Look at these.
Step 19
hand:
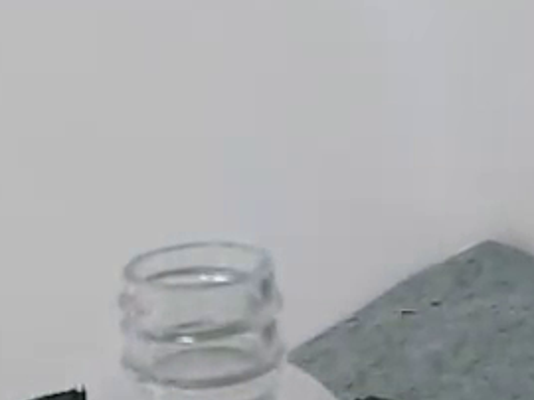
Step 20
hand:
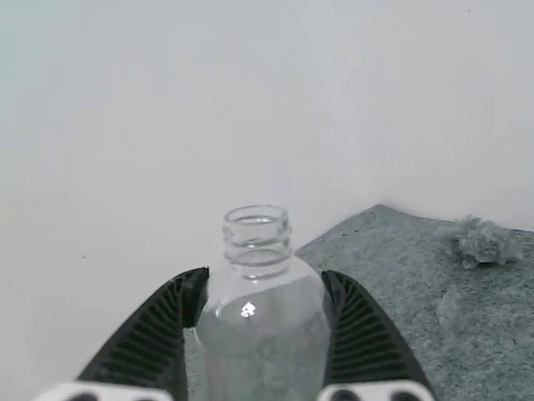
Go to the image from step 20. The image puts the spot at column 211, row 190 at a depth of 52.1 cm.
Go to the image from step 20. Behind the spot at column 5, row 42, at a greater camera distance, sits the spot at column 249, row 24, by 14.0 cm.
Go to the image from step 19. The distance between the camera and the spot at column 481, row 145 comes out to 62.9 cm.
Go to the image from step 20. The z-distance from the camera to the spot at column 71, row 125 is 42.8 cm.
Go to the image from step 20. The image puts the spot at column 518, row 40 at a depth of 39.8 cm.
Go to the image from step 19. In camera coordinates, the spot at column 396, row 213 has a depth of 64.3 cm.
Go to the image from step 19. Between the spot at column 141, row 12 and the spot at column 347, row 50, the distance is 15.3 cm.
